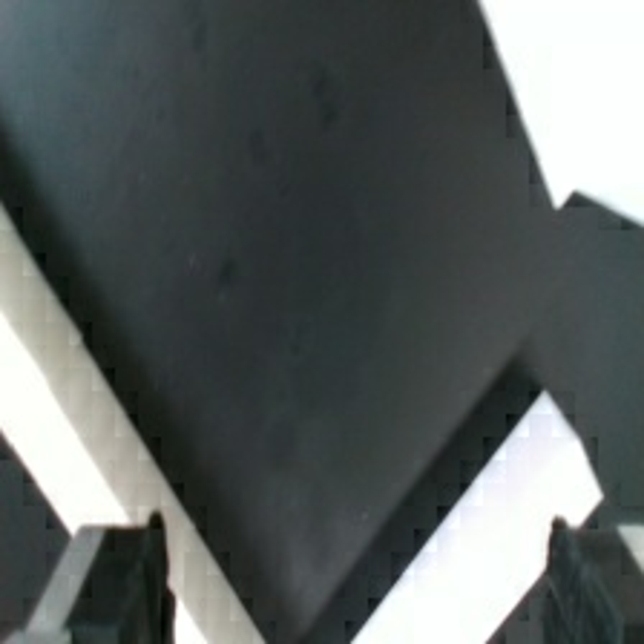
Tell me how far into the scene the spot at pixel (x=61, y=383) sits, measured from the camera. 18.6 centimeters.
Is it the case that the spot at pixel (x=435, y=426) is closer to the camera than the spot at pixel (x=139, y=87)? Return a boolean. False
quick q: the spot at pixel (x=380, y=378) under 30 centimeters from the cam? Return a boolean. True
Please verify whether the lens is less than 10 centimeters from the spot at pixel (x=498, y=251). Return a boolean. False
